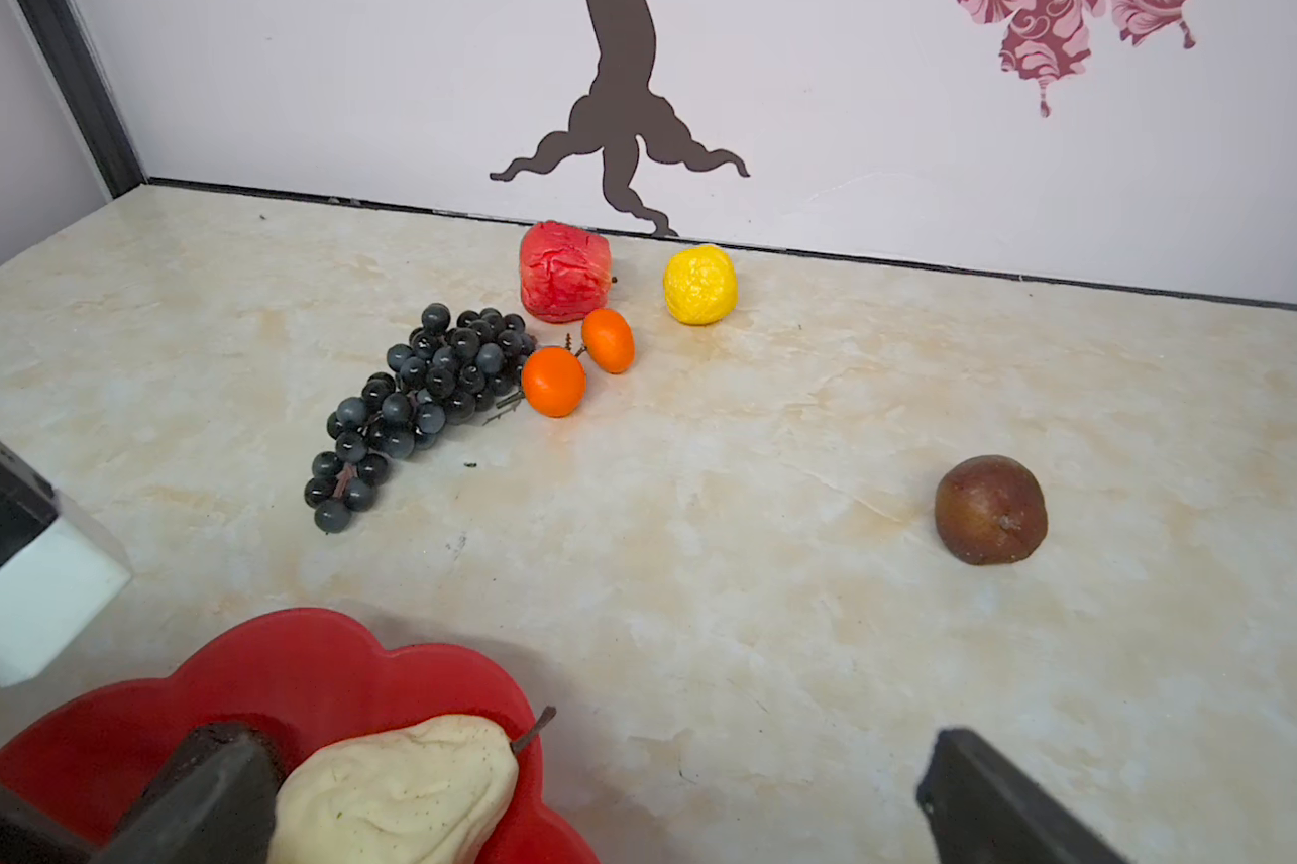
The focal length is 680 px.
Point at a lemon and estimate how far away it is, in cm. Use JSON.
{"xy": [701, 282], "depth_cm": 49.3}
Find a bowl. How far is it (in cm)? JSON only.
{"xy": [298, 673], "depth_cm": 28.8}
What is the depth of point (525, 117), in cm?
64.5
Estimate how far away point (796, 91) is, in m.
0.573
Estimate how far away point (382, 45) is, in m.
0.645
